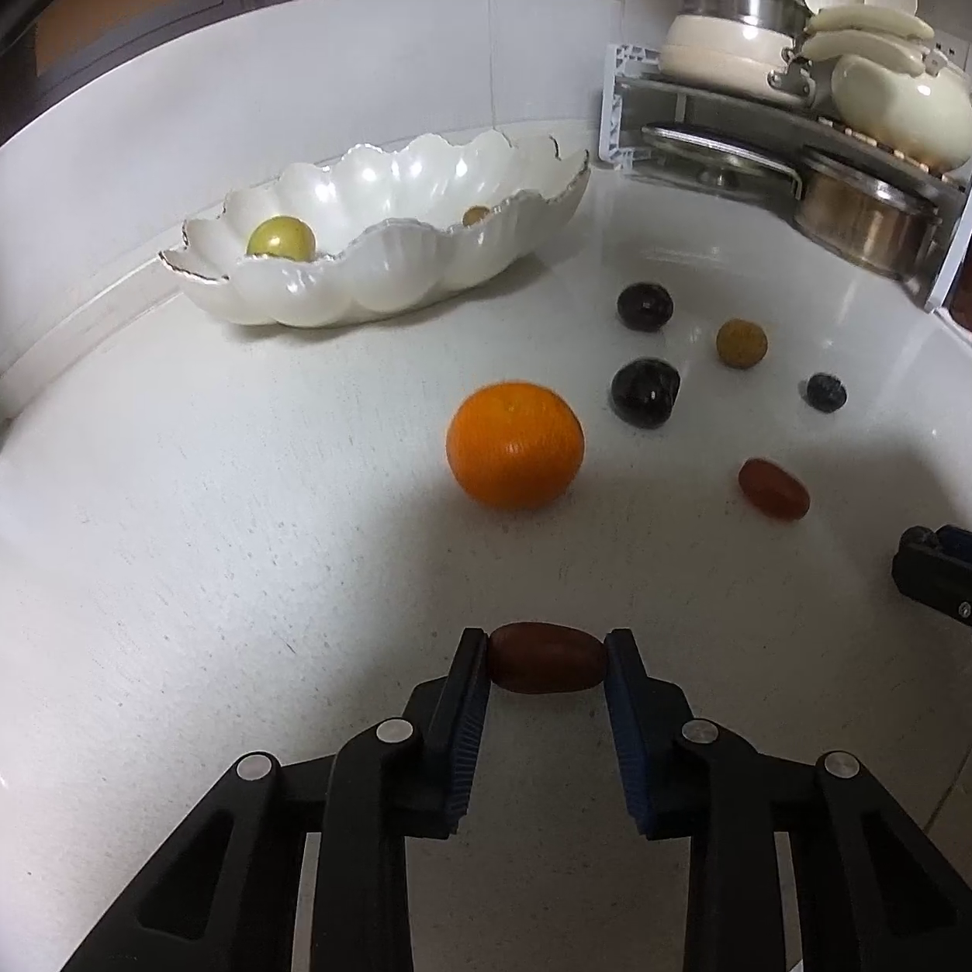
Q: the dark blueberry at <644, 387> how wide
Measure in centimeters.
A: Approx. 2.6 cm
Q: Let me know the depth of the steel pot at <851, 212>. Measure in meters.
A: Approx. 0.304 m
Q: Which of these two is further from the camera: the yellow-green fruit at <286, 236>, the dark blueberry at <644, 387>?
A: The yellow-green fruit
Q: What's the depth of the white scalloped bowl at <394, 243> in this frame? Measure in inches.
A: Approx. 6.6 in
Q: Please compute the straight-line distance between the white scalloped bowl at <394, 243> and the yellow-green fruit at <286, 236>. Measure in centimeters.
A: Approx. 13.7 cm
